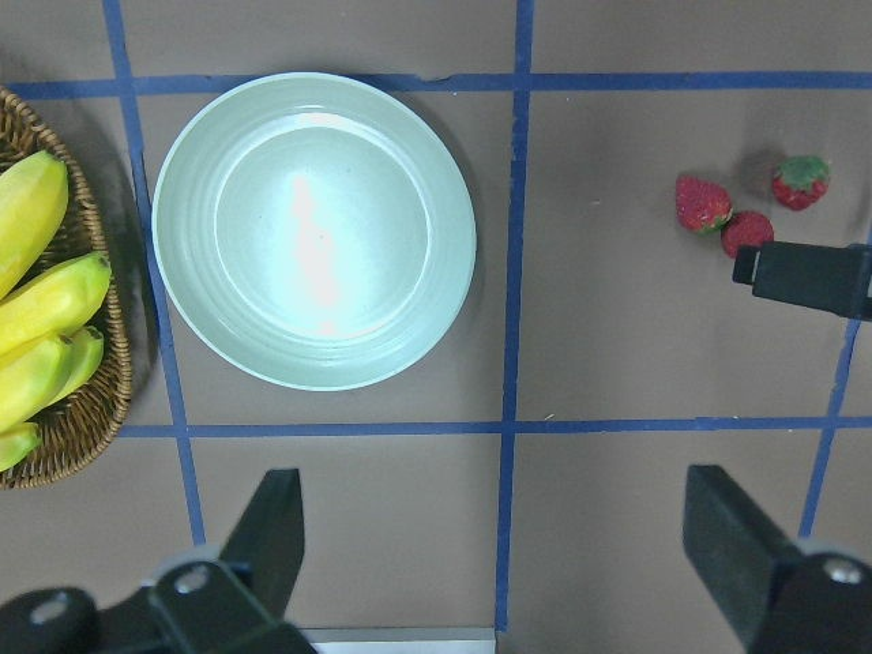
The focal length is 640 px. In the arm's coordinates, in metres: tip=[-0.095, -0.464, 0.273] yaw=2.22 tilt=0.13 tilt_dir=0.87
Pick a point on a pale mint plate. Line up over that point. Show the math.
Pale mint plate: at (314, 225)
Spot straight below the gripper: (461, 251)
Offset right in the image ~ -0.093 m
Offset up in the image ~ 0.017 m
Image right, in the arm's axes = (cos(yaw), sin(yaw)) = (cos(2.22), sin(2.22)) = (-0.605, 0.797)
Image up, in the arm's axes = (-sin(yaw), cos(yaw)) = (-0.797, -0.605)
Move = offset right * image right + offset up * image up = -0.093 * (-0.605, 0.797) + 0.017 * (-0.797, -0.605) = (0.043, -0.084) m
Target = tip + move = (-0.095, -0.464) + (0.043, -0.084) = (-0.052, -0.548) m
Distance to move = sqrt(0.043**2 + (-0.084)**2) = 0.094 m
Lined up already (within 0.02 m)? 0.094 >= 0.02, so no
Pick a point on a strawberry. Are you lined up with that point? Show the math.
Strawberry: at (800, 180)
Spot straight below the gripper: (461, 251)
Offset right in the image ~ 0.203 m
Offset up in the image ~ 0.041 m
Image right, in the arm's axes = (cos(yaw), sin(yaw)) = (cos(2.22), sin(2.22)) = (-0.605, 0.797)
Image up, in the arm's axes = (-sin(yaw), cos(yaw)) = (-0.797, -0.605)
Move = offset right * image right + offset up * image up = 0.203 * (-0.605, 0.797) + 0.041 * (-0.797, -0.605) = (-0.155, 0.137) m
Target = tip + move = (-0.095, -0.464) + (-0.155, 0.137) = (-0.250, -0.327) m
Distance to move = sqrt((-0.155)**2 + 0.137**2) = 0.207 m
Lined up (within 0.02 m)? 0.207 >= 0.02, so no
